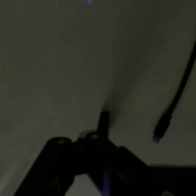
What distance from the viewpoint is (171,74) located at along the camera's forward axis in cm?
14.5

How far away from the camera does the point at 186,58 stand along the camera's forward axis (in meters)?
0.140

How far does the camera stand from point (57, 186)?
0.297ft

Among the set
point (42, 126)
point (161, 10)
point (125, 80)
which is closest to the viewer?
point (161, 10)

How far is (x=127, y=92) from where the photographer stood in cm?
15.5

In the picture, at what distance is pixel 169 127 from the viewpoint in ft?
0.539

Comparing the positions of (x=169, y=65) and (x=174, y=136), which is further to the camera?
(x=174, y=136)

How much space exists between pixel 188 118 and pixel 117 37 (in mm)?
88

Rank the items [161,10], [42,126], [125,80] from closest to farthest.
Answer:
[161,10]
[125,80]
[42,126]

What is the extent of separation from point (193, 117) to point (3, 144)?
16.5 centimetres

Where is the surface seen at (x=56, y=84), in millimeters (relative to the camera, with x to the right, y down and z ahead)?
(-32, -10, 157)

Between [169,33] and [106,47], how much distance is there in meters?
0.045

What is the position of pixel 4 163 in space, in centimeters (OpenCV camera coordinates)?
(-8.4, 5.9, 19.3)

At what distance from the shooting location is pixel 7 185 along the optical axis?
0.668 ft

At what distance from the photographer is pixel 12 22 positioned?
0.462 feet

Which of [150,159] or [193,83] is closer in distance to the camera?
[193,83]

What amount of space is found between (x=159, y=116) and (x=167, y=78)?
3.3cm

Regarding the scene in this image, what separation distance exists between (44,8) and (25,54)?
0.035 m

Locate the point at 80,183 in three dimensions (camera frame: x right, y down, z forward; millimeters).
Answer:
(-17, 83, 197)

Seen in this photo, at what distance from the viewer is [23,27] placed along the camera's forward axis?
0.464 ft

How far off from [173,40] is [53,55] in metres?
0.086

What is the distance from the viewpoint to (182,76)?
0.146 meters
